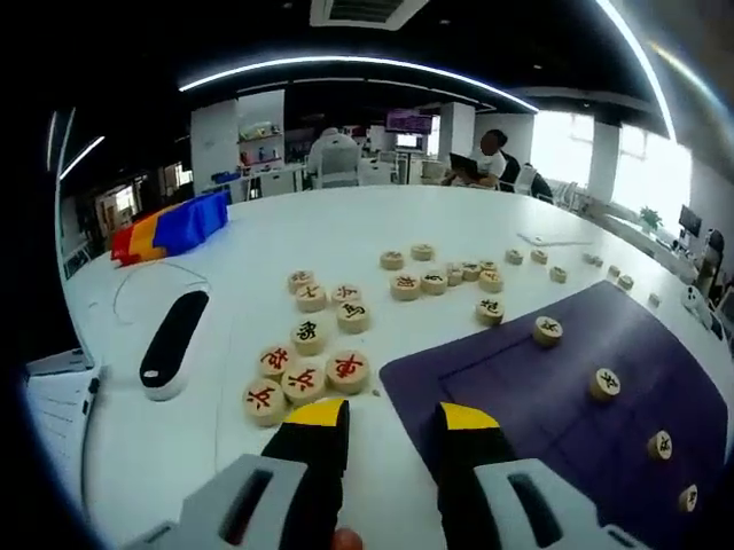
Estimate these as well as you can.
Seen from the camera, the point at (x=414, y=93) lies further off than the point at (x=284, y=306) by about three thousand nine hundred seventy-eight millimetres.
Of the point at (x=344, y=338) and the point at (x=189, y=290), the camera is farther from the point at (x=189, y=290).
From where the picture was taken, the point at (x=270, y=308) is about one hundred ninety-nine millimetres away.
